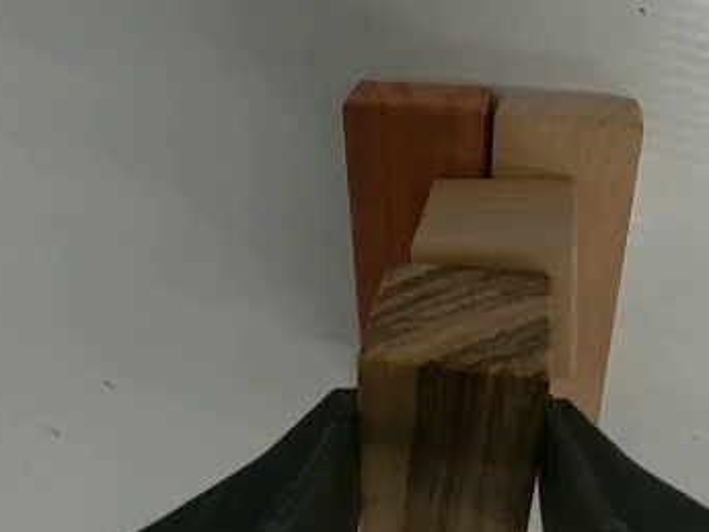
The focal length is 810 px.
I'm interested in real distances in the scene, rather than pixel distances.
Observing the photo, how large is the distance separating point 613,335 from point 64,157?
0.142 meters

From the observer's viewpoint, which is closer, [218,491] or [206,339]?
[218,491]

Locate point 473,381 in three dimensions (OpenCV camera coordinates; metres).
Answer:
(0.018, 0.018, 0.122)

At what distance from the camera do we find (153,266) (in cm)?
22.0

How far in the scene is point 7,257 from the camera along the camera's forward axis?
231 millimetres

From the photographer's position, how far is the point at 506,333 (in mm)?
126

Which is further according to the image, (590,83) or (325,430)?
(590,83)

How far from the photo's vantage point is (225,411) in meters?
0.243

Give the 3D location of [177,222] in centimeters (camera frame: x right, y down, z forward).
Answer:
(-4.4, -1.1, 21.0)

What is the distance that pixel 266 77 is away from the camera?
0.183 meters

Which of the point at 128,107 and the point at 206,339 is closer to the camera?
the point at 128,107

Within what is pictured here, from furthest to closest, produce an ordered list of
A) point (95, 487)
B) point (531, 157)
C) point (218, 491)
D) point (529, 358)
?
point (95, 487), point (531, 157), point (529, 358), point (218, 491)

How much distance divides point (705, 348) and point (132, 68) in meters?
0.151

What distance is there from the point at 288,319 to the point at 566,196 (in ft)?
0.295

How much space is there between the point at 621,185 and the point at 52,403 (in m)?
0.185

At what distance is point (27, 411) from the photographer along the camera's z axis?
0.264m

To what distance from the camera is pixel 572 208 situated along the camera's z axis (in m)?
0.152

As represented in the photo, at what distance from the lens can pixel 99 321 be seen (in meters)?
0.235

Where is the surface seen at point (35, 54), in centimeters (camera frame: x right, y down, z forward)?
(-7.2, -4.8, 19.5)

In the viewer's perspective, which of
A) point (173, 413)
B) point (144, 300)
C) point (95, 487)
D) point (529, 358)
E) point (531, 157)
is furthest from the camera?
point (95, 487)

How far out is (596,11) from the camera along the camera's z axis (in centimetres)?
15.7

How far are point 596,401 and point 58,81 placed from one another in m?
0.151

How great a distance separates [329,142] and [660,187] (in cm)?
7.5
